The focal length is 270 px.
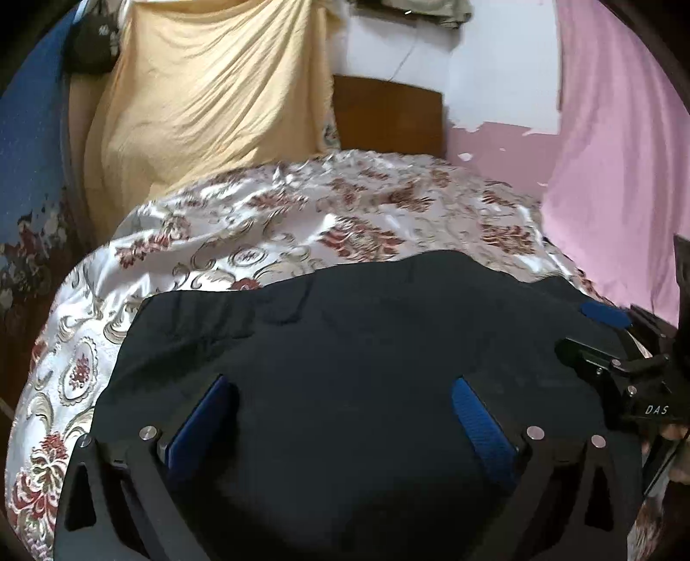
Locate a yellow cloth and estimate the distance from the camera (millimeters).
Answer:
[207, 95], 747 millimeters

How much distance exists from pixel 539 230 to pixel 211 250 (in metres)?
0.783

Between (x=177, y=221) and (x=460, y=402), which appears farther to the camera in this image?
(x=177, y=221)

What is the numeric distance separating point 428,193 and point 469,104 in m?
1.062

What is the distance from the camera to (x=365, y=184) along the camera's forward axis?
830mm

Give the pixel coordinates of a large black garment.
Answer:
(345, 345)

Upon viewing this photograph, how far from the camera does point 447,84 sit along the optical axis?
1211mm

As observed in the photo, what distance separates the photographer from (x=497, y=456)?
0.063m

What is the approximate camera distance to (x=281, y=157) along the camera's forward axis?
3.390 ft

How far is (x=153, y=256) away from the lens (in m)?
0.308

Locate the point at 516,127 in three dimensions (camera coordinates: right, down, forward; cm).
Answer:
(84.5, -82.9, 85.9)

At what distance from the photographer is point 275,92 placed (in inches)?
33.42

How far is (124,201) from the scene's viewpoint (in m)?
0.719

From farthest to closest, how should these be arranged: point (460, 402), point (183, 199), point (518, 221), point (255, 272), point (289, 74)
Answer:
point (289, 74) → point (518, 221) → point (183, 199) → point (255, 272) → point (460, 402)

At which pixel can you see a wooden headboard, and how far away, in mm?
(388, 117), 1271 mm

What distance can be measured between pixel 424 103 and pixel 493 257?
54.28 inches

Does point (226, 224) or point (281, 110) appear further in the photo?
point (281, 110)

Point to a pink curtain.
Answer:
(617, 151)

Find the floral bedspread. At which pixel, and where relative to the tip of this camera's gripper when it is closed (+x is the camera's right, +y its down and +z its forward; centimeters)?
[259,242], offset (-13.8, -13.4, 29.9)

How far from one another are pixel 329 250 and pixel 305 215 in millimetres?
121

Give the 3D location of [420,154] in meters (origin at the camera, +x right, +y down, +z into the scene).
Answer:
(0.486, -0.892, 1.397)

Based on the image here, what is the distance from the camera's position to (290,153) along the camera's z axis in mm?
1096
